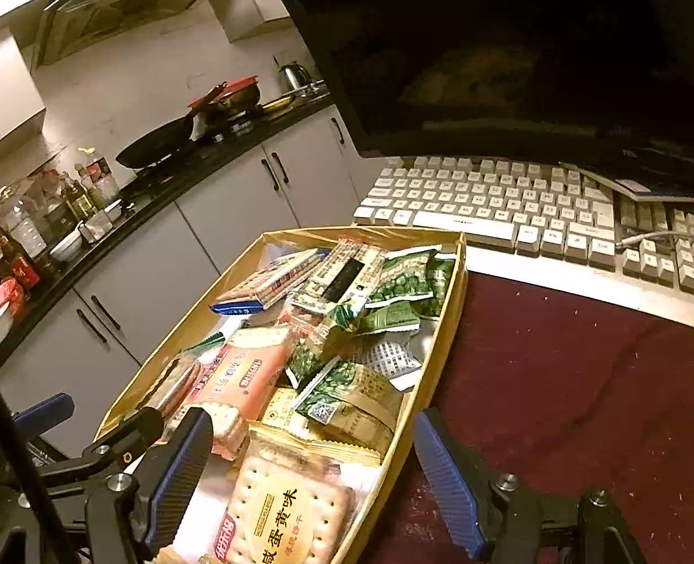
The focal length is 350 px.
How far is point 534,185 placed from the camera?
0.305 metres

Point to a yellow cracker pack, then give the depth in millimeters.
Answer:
(288, 524), 135 millimeters

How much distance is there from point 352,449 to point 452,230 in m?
0.200

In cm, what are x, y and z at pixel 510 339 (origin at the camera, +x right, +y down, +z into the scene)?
(11.9, 3.8, 23.0)

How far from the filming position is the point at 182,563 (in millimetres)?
136

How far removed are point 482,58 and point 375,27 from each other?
0.387ft

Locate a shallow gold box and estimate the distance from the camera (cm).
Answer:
(451, 301), 22.5 cm

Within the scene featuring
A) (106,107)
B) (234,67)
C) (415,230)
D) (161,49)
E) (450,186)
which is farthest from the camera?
(234,67)

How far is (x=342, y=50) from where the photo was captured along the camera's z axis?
1.131ft

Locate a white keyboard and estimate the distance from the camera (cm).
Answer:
[541, 210], 29.1 cm

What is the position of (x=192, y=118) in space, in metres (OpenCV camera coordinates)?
(-0.494, -0.557, 0.978)

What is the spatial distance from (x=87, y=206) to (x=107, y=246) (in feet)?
0.900

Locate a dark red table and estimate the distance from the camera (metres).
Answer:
(597, 390), 0.172 metres

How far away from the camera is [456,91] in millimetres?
324

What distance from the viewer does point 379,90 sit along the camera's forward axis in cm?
36.7

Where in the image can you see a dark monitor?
(541, 41)

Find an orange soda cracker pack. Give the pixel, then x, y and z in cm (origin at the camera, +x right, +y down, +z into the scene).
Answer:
(243, 373), at (-6.7, 5.8, 21.1)

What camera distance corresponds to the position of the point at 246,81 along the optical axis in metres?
1.147

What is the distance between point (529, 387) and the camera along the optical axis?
0.195m

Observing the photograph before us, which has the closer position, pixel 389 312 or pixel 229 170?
pixel 389 312

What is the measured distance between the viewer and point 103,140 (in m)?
0.997

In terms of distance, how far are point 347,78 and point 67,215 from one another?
1.022 m

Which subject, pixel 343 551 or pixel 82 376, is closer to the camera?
pixel 343 551
